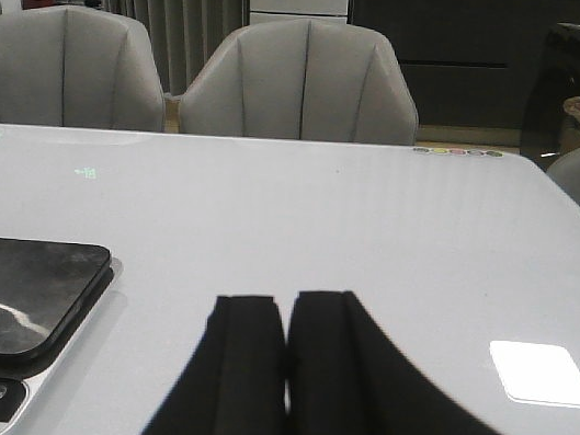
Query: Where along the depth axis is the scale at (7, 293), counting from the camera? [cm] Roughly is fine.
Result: ~40 cm
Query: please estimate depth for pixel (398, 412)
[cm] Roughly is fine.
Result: ~9 cm
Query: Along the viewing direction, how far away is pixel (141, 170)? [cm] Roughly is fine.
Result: ~73 cm
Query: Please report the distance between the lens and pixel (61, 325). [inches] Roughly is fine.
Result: ~15 in
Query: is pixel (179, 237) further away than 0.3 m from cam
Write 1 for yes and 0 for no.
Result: 1
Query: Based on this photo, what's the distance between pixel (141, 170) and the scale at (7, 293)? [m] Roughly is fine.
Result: ~0.36 m
